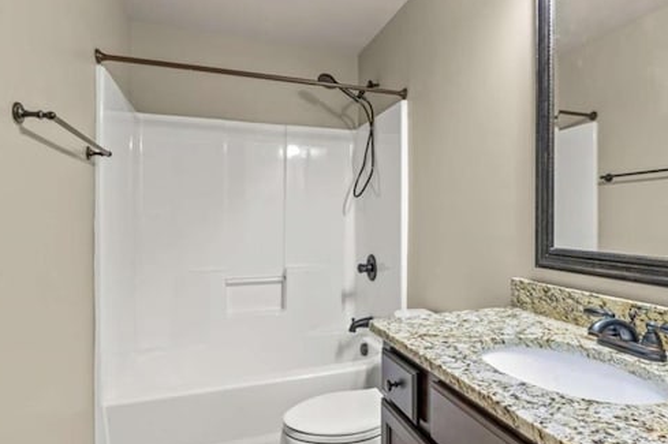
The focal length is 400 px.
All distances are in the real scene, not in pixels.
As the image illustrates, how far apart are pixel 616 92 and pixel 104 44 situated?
210 centimetres

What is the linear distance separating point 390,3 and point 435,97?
2.34 ft

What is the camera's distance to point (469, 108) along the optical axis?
1.68 meters

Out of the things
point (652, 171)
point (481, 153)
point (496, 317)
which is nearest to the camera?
point (652, 171)

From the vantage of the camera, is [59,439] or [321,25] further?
[321,25]

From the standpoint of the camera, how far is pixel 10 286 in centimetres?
102

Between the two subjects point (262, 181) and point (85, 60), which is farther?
point (262, 181)

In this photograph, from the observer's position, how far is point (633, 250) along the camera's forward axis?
1022 mm

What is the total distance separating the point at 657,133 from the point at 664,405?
666 mm

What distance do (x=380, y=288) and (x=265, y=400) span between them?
92 cm

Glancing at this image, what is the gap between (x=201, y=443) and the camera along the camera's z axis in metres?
1.88

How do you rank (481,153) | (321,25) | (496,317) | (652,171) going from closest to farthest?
(652,171) → (496,317) → (481,153) → (321,25)

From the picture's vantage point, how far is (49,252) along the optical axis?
127 cm

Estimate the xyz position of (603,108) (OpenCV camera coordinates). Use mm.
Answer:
(767, -323, 1112)

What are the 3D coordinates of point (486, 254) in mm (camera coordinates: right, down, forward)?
(608, 129, 1575)

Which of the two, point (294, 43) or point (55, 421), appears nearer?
point (55, 421)

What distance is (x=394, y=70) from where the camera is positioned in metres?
2.40

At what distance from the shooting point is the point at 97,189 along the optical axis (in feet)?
5.88

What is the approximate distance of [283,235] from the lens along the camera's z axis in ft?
9.32

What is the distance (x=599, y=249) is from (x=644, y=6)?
65cm

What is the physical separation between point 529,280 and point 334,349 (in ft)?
5.88

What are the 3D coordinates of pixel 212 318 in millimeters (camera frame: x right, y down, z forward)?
(-789, 633, 2691)

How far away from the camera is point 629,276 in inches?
40.0
